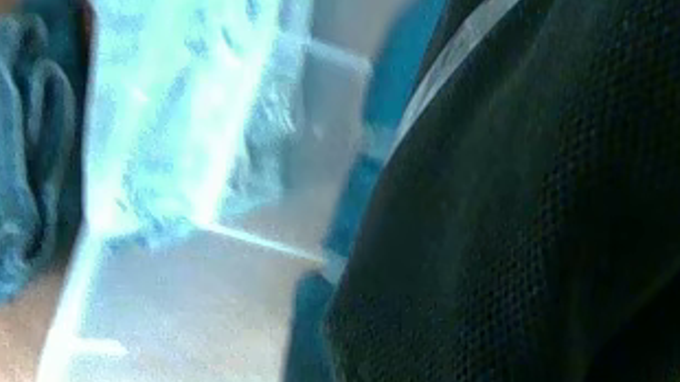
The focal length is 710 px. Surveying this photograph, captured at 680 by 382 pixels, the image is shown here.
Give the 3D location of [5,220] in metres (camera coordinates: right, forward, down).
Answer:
(-0.257, 0.579, 0.024)

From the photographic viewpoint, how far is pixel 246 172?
0.425 meters

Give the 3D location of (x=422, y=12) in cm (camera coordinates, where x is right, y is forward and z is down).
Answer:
(3.4, 28.5, -7.1)

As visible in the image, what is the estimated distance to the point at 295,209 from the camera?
0.421 m

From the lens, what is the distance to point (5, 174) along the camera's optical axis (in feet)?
1.935

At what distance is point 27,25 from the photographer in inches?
24.22

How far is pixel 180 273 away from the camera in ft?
1.591

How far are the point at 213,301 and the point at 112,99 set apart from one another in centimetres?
16.2

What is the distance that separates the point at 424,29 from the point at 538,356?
222 millimetres

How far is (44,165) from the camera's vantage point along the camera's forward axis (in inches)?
22.90

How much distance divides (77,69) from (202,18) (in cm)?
20.0

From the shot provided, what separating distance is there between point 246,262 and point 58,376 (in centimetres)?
23.7

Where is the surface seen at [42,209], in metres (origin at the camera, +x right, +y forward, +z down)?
(-0.227, 0.574, 0.015)

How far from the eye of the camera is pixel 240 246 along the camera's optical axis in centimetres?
44.9

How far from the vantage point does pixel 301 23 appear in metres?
0.429

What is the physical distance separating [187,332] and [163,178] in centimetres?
10.5

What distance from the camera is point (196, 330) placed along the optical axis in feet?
1.518

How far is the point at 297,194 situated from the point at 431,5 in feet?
0.562
